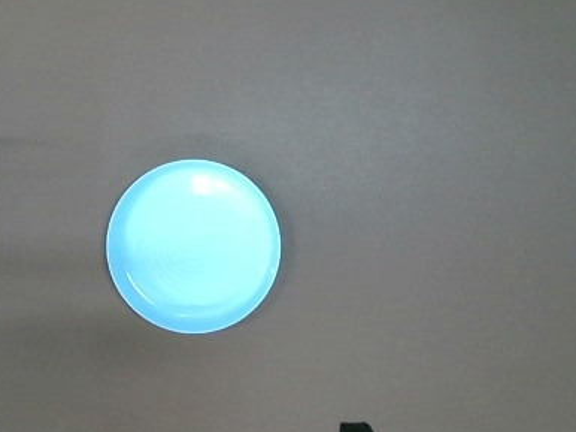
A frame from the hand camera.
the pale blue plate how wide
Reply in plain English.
I'd estimate 185 mm.

